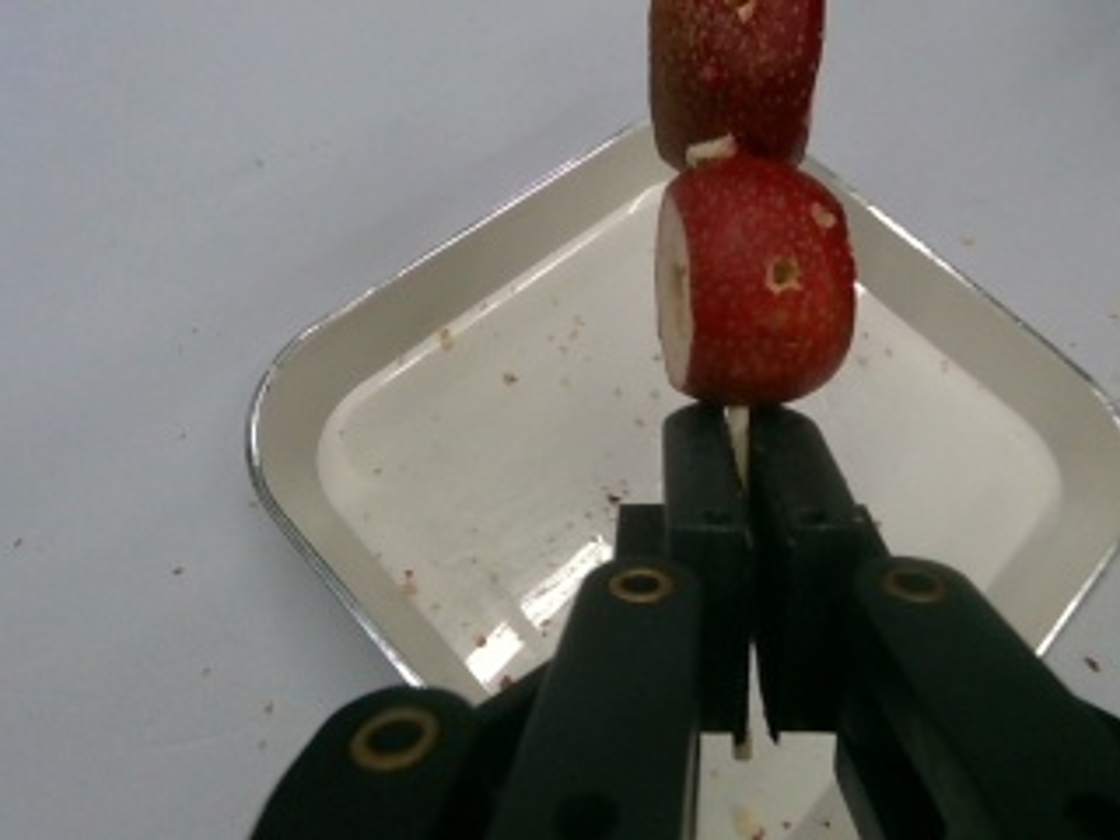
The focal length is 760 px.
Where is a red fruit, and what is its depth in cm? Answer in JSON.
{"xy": [754, 264], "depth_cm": 8.6}
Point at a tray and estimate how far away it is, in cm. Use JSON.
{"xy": [460, 407], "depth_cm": 17.2}
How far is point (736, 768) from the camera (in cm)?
14.4
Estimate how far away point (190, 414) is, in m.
0.167
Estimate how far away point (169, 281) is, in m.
0.182
